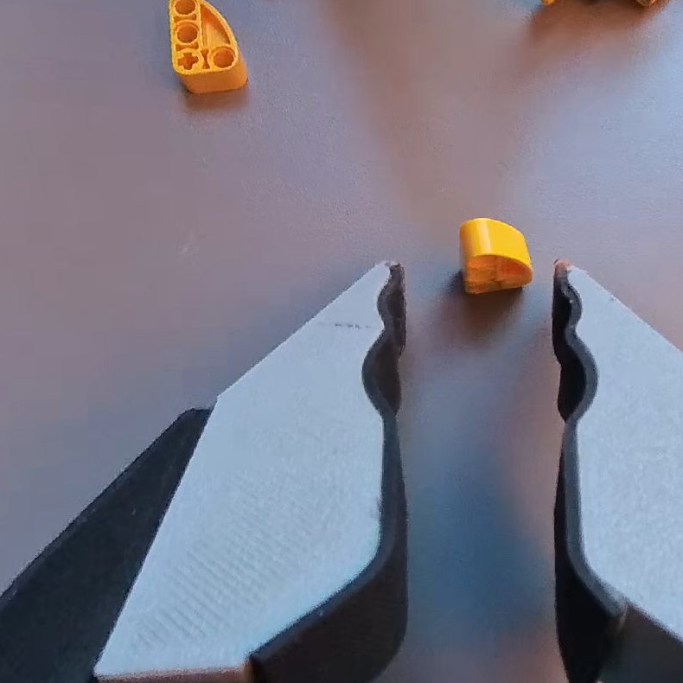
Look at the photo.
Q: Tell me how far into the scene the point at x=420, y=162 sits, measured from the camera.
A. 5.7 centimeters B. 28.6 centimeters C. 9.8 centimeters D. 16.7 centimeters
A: D
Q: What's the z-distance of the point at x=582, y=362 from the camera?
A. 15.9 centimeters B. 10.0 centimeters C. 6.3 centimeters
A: B
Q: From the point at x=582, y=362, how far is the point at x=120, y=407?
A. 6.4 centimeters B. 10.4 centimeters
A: B
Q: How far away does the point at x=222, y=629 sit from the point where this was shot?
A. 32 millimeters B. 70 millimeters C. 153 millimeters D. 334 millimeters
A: B
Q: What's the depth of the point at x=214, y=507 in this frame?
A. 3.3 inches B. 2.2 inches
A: A
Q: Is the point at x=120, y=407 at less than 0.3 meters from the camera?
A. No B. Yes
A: B
